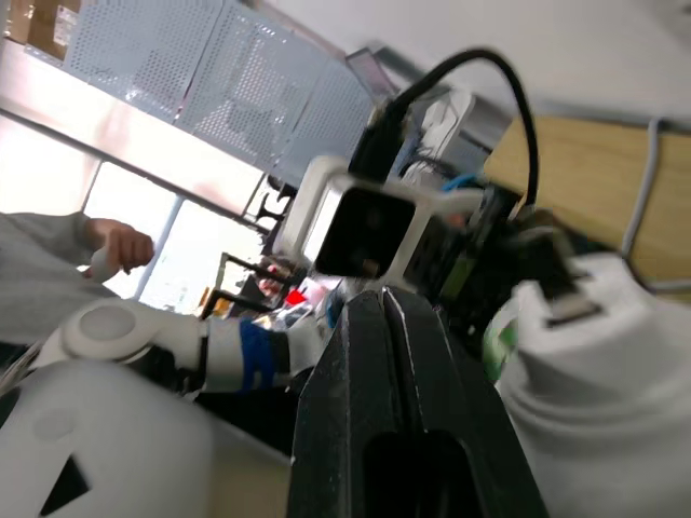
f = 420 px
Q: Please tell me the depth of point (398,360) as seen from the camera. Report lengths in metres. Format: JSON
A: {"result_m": 0.071}
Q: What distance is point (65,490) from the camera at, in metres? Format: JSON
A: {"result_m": 0.201}
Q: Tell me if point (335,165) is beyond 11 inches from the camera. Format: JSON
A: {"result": false}
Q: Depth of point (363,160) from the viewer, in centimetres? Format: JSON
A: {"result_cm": 17.5}
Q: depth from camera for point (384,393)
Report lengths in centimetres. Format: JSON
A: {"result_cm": 6.4}
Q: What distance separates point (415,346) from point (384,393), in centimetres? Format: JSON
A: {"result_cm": 1.0}
